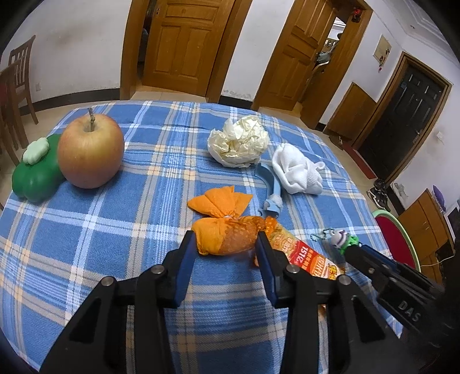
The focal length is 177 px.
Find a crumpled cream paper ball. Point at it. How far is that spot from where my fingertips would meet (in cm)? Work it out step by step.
Where the fingertips would meet: pixel (227, 236), depth ~ 13.1 cm
Crumpled cream paper ball: pixel (237, 141), depth ~ 17.7 cm
Forward = object depth - fingertip depth = 17.7 - 13.1 = 4.6 cm
Right of the fingertips ~ 1.0 cm
Down from the fingertips ~ -8.5 cm
Distance = sqrt(forward**2 + right**2 + down**2) = sqrt(4.6**2 + 1.0**2 + (-8.5)**2) = 9.7 cm
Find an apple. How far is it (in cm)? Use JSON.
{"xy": [91, 151], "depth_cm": 10.3}
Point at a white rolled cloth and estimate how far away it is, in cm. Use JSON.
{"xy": [296, 170], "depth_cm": 17.4}
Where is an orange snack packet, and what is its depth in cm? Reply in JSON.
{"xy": [302, 253], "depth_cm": 12.8}
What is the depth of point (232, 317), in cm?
10.1
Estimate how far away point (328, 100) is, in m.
1.738
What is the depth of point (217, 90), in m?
1.514
